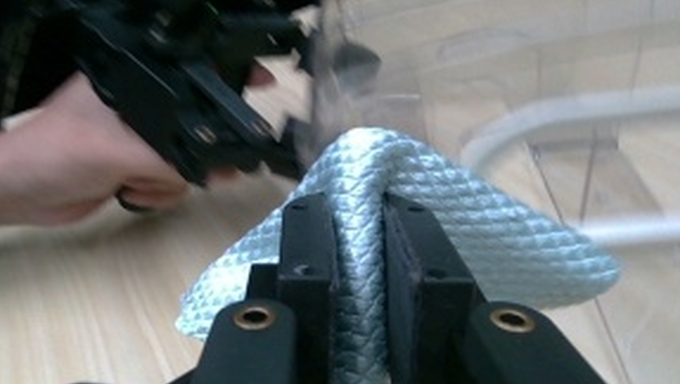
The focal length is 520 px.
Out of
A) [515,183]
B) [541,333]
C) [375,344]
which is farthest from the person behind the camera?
[515,183]

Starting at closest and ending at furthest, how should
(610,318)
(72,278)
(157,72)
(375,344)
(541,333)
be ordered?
(541,333)
(375,344)
(157,72)
(610,318)
(72,278)

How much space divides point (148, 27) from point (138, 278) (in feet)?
0.443

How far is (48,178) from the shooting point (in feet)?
0.773

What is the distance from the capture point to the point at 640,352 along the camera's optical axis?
0.690 ft

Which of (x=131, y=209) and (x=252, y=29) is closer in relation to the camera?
(x=252, y=29)

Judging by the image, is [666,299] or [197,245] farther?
[197,245]

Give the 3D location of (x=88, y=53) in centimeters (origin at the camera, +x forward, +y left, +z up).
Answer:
(18.9, 9.6, 5.3)

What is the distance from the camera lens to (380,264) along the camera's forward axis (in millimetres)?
93

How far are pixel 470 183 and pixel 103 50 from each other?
0.473 feet

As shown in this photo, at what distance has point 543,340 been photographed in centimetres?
6.4

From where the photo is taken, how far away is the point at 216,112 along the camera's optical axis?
0.198 m

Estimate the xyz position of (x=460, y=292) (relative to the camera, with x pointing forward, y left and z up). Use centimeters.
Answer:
(7.1, -1.6, -1.4)

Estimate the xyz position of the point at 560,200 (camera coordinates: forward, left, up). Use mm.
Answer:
(281, -115, -4)

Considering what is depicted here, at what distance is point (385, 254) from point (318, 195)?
1.9cm

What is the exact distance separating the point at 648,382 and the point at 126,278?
23.9 cm

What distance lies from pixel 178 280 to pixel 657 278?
22.4 centimetres

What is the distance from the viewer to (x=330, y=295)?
0.072m

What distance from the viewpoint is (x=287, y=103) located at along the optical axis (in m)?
0.389

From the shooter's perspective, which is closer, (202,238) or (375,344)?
(375,344)

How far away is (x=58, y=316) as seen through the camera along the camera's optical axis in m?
0.250

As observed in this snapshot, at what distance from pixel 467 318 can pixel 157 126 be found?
16.8 cm

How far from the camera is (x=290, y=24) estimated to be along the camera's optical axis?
25.6cm
